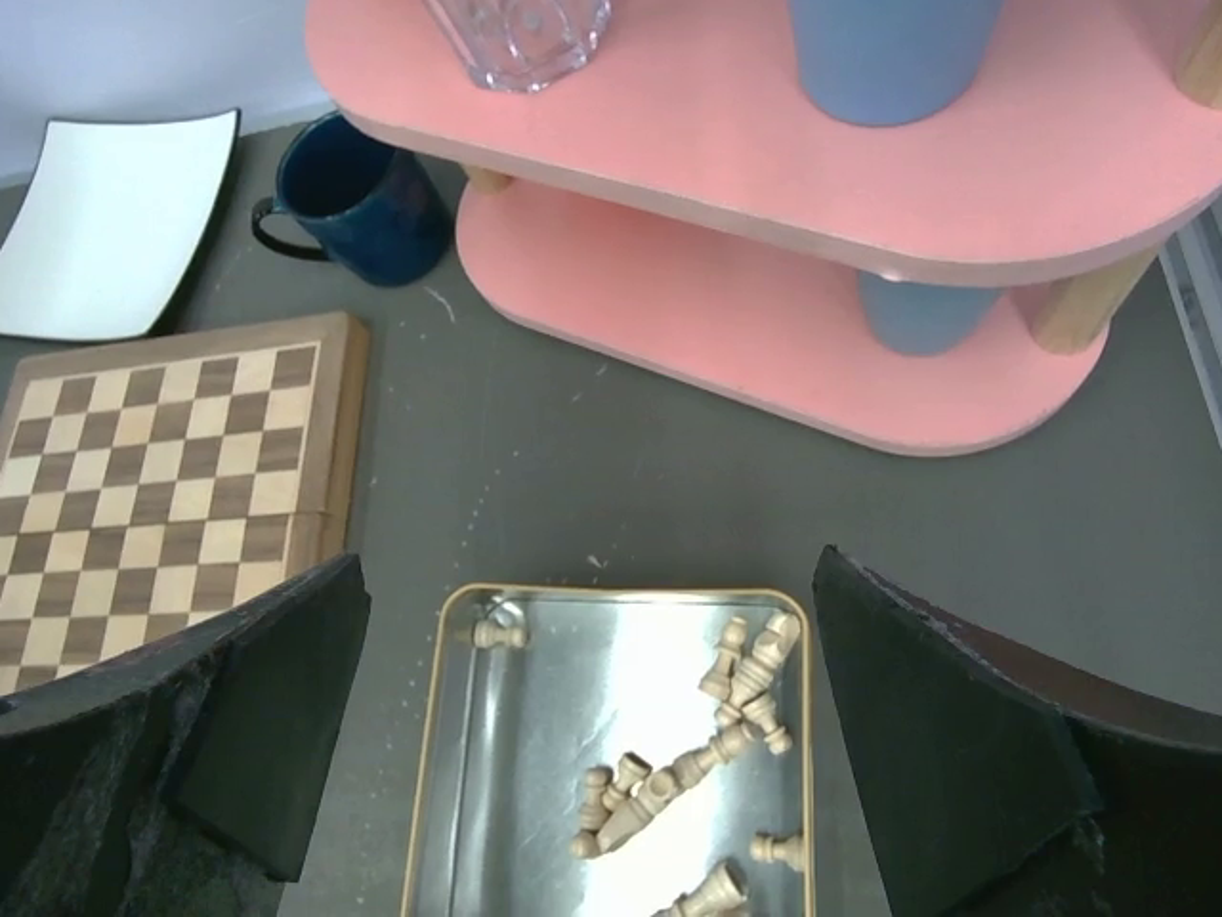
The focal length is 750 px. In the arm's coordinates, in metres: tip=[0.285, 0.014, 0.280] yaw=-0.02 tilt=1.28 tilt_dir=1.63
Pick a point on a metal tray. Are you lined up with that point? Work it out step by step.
Metal tray: pixel (604, 679)
Where the gripper would land if lowered vertically: (721, 695)
Gap right in the picture: about -0.063 m
Gap up in the picture: about 0.011 m
Picture right, in the arm's axes = (cos(yaw), sin(yaw)) = (cos(-0.02), sin(-0.02)) = (1.000, -0.020)
Picture up, in the arm's axes = (-sin(yaw), cos(yaw)) = (0.020, 1.000)
Move = gap right * picture right + gap up * picture up = -0.063 * (1.000, -0.020) + 0.011 * (0.020, 1.000) = (-0.063, 0.012) m
Goal = tip + move = (0.285, 0.014) + (-0.063, 0.012) = (0.222, 0.026) m
Length of the move = sqrt((-0.063)^2 + 0.012^2) = 0.064 m
Lined up (within 0.02 m)? 0.064 >= 0.02, so no
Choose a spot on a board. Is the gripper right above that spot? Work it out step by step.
Board: pixel (176, 472)
Where the gripper would land if lowered vertically: (721, 695)
Gap right in the picture: about -0.349 m
Gap up in the picture: about 0.147 m
Picture right, in the arm's axes = (cos(yaw), sin(yaw)) = (cos(-0.02), sin(-0.02)) = (1.000, -0.020)
Picture up, in the arm's axes = (-sin(yaw), cos(yaw)) = (0.020, 1.000)
Move = gap right * picture right + gap up * picture up = -0.349 * (1.000, -0.020) + 0.147 * (0.020, 1.000) = (-0.346, 0.154) m
Goal = tip + move = (0.285, 0.014) + (-0.346, 0.154) = (-0.061, 0.168) m
Length of the move = sqrt((-0.346)^2 + 0.154^2) = 0.379 m
Lined up (within 0.02 m)? 0.379 >= 0.02, so no
